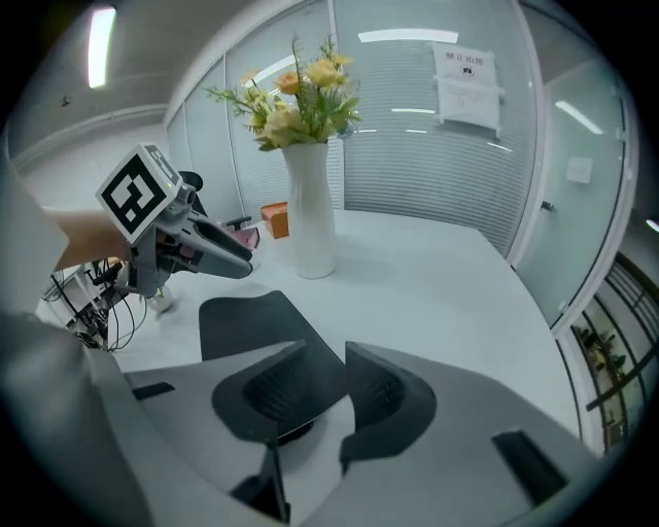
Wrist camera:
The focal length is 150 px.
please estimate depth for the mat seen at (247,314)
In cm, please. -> 22.7
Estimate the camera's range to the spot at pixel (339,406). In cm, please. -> 12.6
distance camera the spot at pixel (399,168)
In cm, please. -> 71.9
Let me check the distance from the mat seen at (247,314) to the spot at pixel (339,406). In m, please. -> 0.184
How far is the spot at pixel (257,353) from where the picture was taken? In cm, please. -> 7.8
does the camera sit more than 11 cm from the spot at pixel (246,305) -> yes
